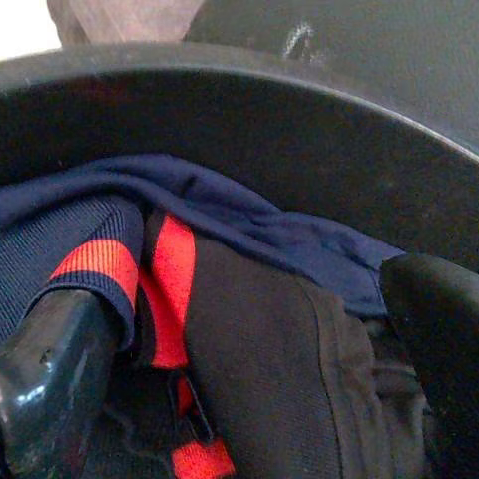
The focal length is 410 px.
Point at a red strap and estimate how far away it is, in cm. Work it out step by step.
Location: (196, 461)
Edge pixels: (173, 464), (229, 457)
Size in pixels = √((229 − 173)² + (464 − 457)²) = 56 px
Real size ≈ 1.5 cm
Distance from the camera = focal length × real size / size in pixels = 410 × 1.5 / 56 = 11.0 cm
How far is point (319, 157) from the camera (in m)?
0.14
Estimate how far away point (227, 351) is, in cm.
10.8
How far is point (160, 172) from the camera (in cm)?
12.2
